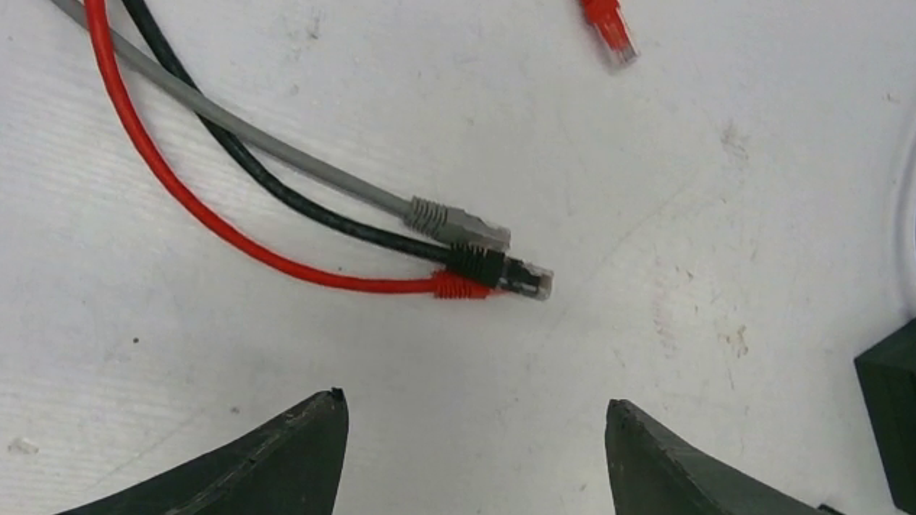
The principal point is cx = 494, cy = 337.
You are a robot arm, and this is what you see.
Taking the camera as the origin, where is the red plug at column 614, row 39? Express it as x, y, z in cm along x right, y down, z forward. [5.0, -12.4, 26.0]
